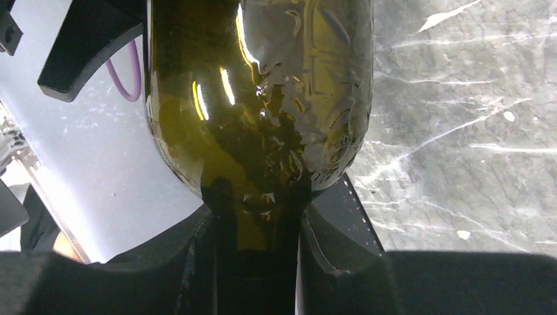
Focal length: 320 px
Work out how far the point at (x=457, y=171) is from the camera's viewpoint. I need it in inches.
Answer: Approximately 10.4 in
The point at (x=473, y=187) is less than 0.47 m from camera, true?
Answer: Yes
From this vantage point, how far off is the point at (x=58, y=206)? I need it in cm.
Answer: Approximately 58.7 cm
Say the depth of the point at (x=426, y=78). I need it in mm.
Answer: Approximately 249 mm
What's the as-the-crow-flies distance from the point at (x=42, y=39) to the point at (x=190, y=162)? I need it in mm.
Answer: Approximately 469 mm
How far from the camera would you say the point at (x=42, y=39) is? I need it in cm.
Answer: Approximately 43.3 cm
